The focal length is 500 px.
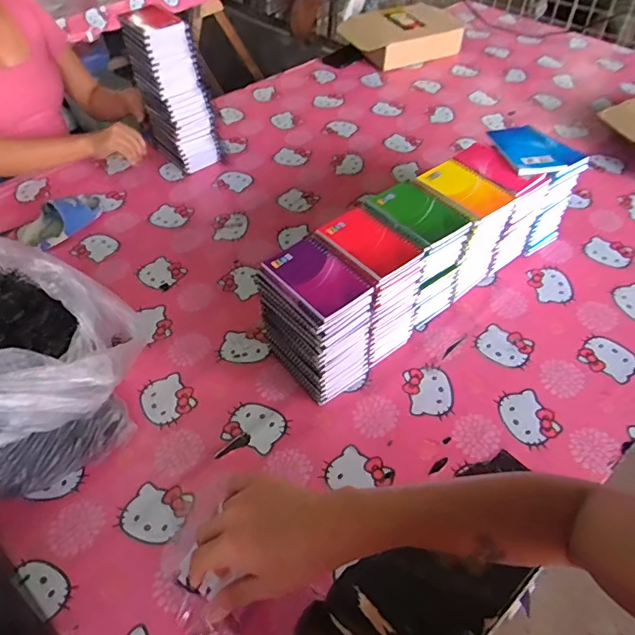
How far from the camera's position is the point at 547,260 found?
0.97 metres

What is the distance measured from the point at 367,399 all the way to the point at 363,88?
1.06 meters

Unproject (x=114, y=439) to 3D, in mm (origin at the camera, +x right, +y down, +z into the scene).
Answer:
(-283, 170, 698)

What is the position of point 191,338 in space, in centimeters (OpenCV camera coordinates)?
(-21.0, 3.5, 83.6)

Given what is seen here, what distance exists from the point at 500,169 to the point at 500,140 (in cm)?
9.5

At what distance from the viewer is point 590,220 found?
1.07 meters

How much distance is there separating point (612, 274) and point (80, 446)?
0.96 meters

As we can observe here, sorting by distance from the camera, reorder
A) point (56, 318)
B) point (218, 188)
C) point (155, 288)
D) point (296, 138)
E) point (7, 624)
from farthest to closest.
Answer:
1. point (296, 138)
2. point (218, 188)
3. point (155, 288)
4. point (56, 318)
5. point (7, 624)

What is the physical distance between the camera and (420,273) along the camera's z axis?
72.5 cm

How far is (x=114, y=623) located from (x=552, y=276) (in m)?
0.88

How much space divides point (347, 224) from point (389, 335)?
0.597 ft

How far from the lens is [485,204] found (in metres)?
0.76

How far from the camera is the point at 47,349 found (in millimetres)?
657

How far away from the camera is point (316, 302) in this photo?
2.040ft

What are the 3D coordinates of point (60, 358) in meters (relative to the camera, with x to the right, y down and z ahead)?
(-0.345, 0.055, 0.674)

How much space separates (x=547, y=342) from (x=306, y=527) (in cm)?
59.3

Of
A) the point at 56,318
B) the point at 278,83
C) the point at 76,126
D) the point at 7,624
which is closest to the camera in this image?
the point at 7,624

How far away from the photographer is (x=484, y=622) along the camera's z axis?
56.7cm

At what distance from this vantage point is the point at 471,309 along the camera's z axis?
0.88 m

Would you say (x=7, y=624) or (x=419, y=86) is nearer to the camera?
(x=7, y=624)

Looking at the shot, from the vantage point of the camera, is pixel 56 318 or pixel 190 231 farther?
pixel 190 231

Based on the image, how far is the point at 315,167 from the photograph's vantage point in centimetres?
118.5
